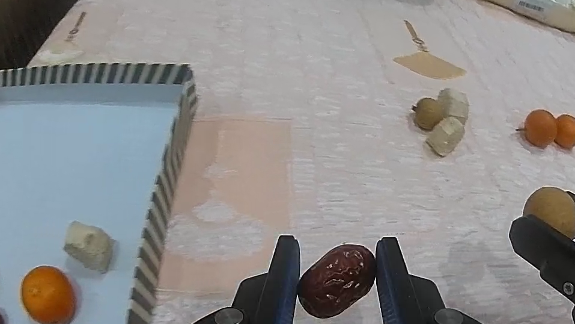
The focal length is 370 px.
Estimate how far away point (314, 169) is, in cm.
25.4
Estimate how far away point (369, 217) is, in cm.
23.7
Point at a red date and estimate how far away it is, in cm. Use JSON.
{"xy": [335, 290], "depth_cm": 11.0}
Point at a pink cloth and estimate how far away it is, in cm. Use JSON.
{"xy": [281, 58], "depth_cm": 32.8}
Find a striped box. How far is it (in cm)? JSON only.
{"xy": [160, 190], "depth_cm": 19.3}
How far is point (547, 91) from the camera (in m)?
0.367
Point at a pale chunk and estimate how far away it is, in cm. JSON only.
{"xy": [88, 247], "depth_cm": 16.4}
